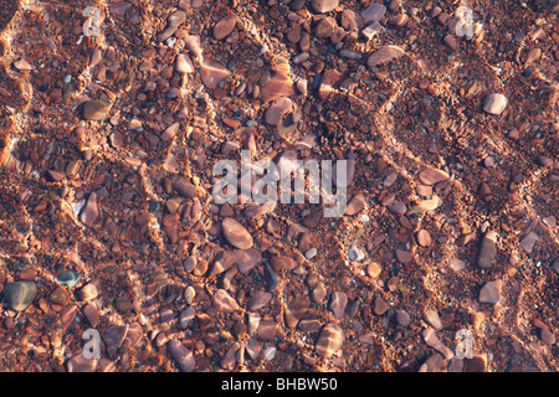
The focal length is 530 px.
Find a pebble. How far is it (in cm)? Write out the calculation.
Position in the image: (488, 251)
Edges: (485, 268), (492, 231)
Span in the image = √((492 - 485)² + (268 - 231)²) = 38 px
Real span ≈ 4.9 cm
Depth = focal length · real span / span in the image = 530 · 4.9 / 38 = 68.3 cm
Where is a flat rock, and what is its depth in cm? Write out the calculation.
Position in the image: (385, 55)
Edges: (367, 62), (403, 49)
Span in the image = √((403 - 367)² + (62 - 49)²) = 38 px
Real span ≈ 5.1 cm
Depth = focal length · real span / span in the image = 530 · 5.1 / 38 = 71.1 cm
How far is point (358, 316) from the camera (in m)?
0.675
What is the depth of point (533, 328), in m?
0.679
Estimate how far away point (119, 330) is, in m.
0.662
